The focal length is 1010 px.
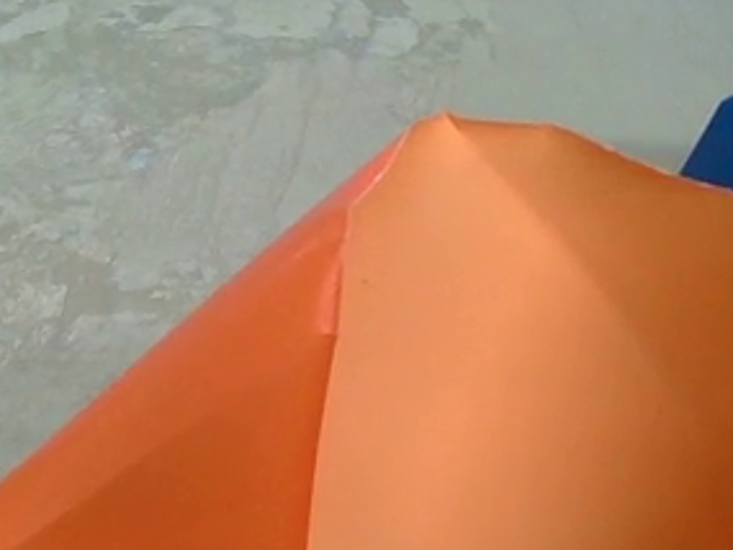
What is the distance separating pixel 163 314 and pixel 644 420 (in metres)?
0.269

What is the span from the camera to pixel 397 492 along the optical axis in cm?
9.3

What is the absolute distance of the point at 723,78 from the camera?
576mm

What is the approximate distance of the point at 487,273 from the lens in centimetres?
9.6

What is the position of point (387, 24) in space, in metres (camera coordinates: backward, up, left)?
(-0.534, 0.126, -0.009)

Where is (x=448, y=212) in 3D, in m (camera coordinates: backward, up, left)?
(-0.095, 0.006, -0.007)

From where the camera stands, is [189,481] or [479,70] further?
[479,70]

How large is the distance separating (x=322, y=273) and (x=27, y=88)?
375 millimetres

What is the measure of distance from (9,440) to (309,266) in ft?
0.778

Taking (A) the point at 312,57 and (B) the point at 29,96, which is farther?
(A) the point at 312,57

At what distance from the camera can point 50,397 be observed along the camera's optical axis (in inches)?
12.23

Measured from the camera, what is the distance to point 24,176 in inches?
15.21

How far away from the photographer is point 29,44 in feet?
1.481

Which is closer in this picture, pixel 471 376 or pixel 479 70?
pixel 471 376

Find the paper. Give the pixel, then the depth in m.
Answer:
(577, 435), 0.097 m

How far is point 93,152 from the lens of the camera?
0.405 meters

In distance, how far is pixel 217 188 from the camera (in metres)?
0.406
